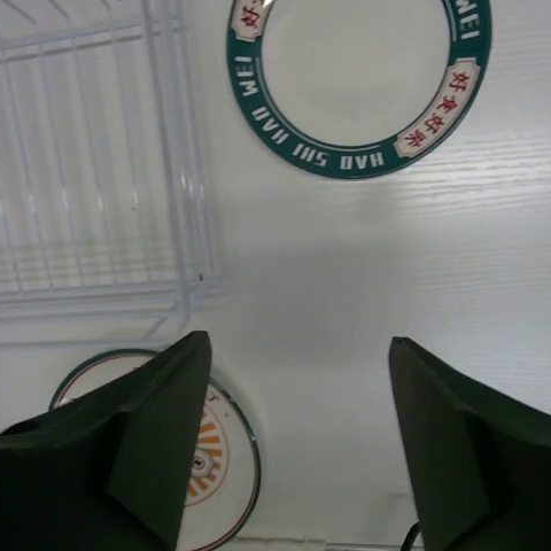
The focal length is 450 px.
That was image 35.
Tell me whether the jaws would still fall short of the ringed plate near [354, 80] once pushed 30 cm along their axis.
No
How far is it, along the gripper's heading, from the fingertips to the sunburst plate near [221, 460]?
About 5.9 cm
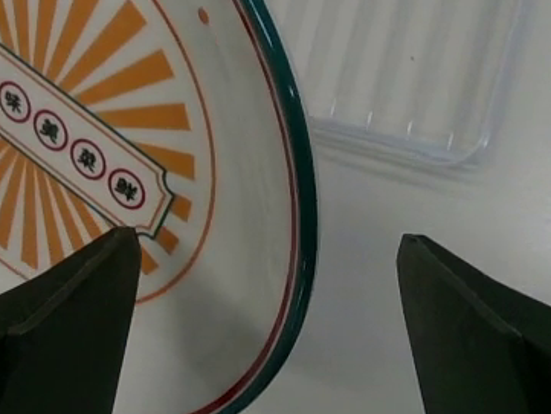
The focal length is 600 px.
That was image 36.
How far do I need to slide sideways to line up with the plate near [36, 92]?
6.4 cm left
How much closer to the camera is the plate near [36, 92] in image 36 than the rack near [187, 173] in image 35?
18.9 cm
